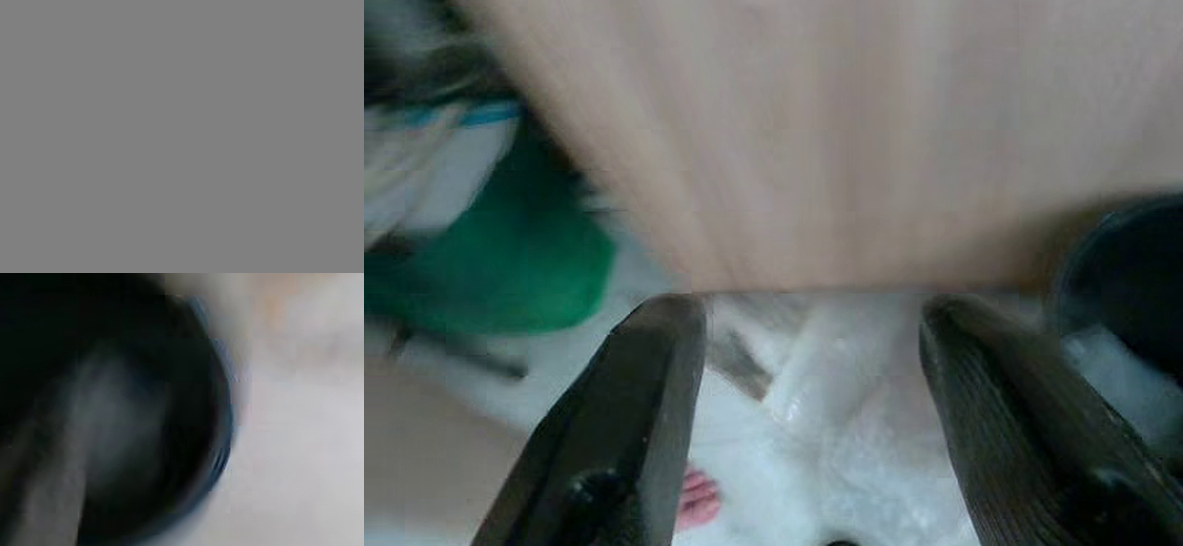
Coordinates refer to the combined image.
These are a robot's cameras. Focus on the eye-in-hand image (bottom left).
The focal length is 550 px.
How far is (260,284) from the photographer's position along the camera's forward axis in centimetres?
76.3

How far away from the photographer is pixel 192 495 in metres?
0.42

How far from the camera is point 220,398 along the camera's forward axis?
0.42 m

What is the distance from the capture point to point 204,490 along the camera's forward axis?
410 mm

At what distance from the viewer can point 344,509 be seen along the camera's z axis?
0.67 meters
